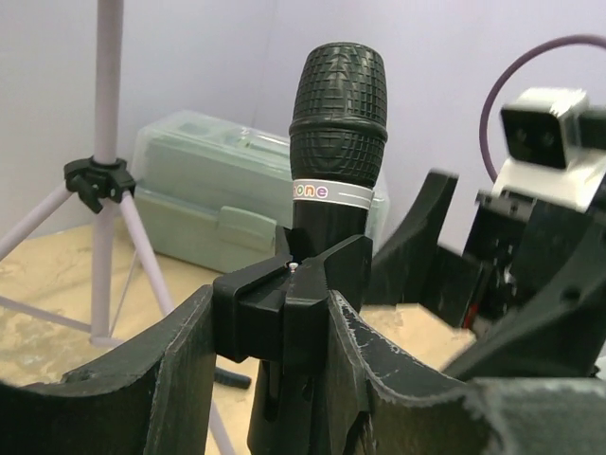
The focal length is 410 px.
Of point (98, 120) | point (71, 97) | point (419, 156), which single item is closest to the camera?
point (98, 120)

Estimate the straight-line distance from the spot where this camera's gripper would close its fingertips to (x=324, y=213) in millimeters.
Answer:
45

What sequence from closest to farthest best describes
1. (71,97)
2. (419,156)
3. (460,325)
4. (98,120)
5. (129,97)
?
(460,325) < (98,120) < (71,97) < (129,97) < (419,156)

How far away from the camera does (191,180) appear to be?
0.635 m

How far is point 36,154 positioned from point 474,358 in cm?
65.8

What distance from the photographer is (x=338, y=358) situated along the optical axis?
0.091 meters

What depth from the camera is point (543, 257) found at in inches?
9.25

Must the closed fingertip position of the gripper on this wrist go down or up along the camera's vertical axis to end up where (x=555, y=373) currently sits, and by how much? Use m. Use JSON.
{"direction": "down", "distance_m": 0.048}

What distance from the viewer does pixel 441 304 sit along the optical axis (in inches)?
11.46

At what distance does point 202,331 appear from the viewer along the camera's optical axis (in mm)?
106

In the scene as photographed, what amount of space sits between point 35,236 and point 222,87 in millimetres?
461

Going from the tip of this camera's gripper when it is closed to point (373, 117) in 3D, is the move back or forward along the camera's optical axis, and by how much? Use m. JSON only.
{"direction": "forward", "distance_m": 0.029}

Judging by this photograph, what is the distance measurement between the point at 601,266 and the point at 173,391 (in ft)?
0.654

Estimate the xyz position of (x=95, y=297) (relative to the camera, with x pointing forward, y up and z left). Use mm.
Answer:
(427, -74, 222)

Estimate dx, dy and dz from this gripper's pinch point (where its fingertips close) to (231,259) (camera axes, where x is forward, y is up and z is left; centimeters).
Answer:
(53.1, -2.8, 10.9)

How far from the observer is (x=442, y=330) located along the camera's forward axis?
2.393 feet

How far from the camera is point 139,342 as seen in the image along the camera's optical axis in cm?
9.1

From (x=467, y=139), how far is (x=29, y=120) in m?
0.709

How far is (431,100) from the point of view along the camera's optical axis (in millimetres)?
759

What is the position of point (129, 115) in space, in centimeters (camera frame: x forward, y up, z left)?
(70.6, 19.6, 30.5)

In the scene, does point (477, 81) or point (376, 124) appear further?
point (477, 81)

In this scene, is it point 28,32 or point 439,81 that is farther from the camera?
point 439,81

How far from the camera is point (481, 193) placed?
28.2cm

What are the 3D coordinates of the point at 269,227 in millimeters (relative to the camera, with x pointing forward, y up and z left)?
(627, 1, 52)

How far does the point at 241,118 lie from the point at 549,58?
0.615 m

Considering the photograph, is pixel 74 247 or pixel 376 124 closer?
pixel 376 124

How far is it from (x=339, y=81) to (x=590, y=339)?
0.172m
